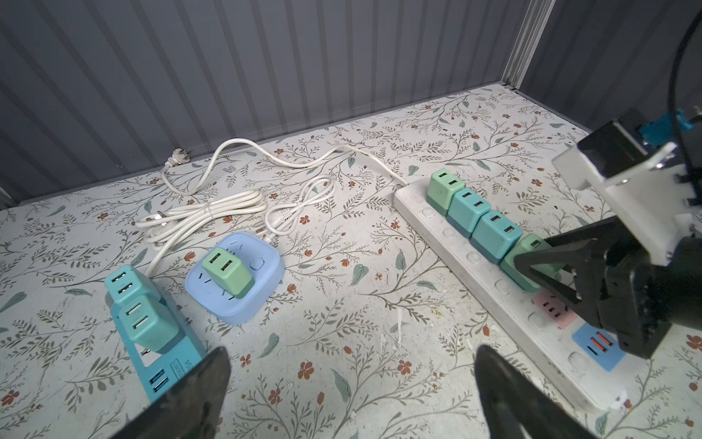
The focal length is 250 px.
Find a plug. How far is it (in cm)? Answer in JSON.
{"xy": [471, 206], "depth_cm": 29.5}
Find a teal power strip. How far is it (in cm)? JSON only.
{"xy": [162, 368], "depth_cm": 24.2}
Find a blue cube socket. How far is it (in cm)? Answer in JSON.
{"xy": [495, 236], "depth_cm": 27.6}
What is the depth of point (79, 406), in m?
0.252
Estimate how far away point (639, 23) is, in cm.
46.4
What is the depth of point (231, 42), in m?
0.442
